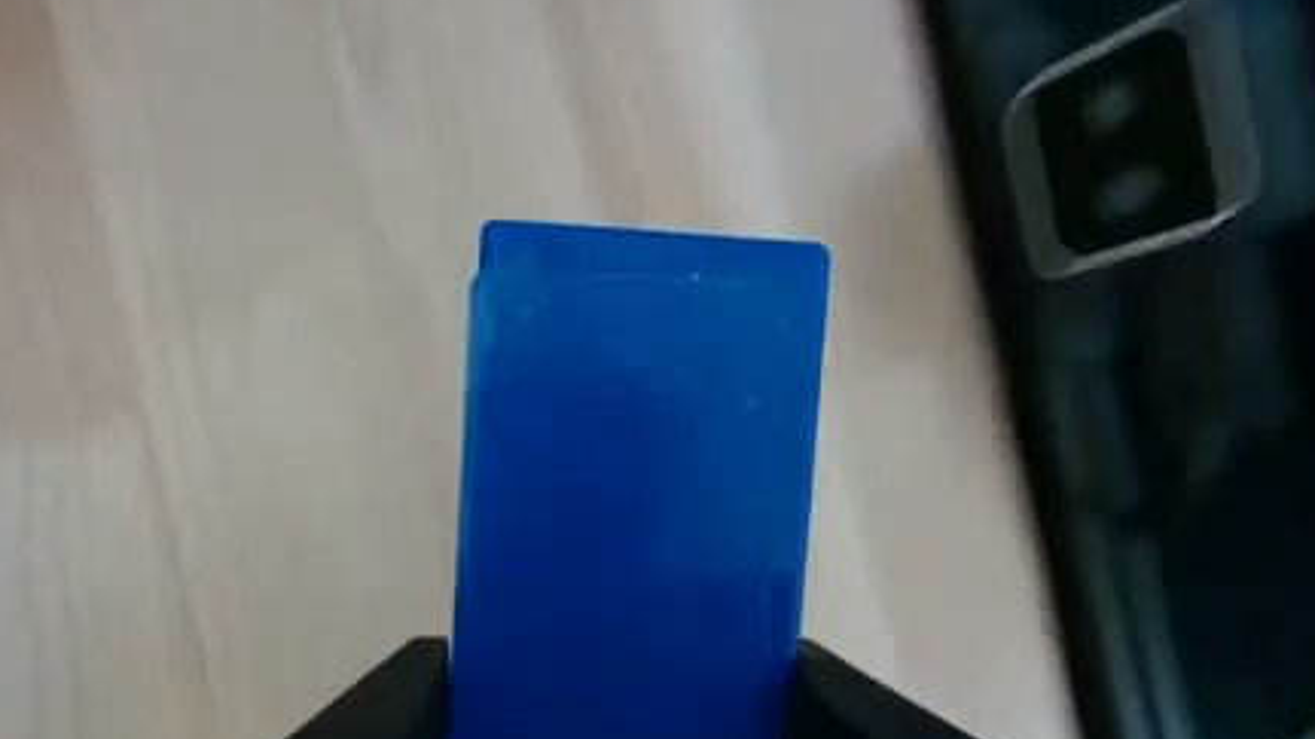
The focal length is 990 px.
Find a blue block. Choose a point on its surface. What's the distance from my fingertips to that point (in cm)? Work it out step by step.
Where the fingertips would meet: at (604, 684), depth ≈ 11.0 cm
Blue block: at (633, 532), depth ≈ 9.6 cm
Ahead = object depth - fingertip depth = 9.6 - 11.0 = -1.4 cm
Right of the fingertips ≈ 0.2 cm
Down from the fingertips ≈ -1.7 cm
Straight-line distance = √(ahead² + right² + down²) = √((-1.4)² + 0.2² + (-1.7)²) = 2.2 cm
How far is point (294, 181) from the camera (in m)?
0.18
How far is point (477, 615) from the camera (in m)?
0.10
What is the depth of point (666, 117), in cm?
20.7
